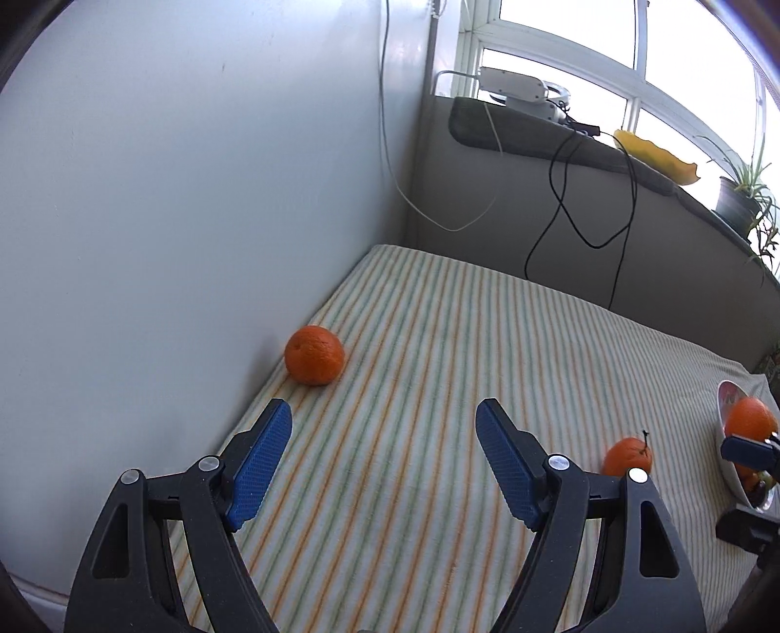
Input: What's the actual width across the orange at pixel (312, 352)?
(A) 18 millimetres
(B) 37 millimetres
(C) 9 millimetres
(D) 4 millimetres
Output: (B) 37 millimetres
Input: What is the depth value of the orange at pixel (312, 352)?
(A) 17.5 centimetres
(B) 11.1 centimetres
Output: (A) 17.5 centimetres
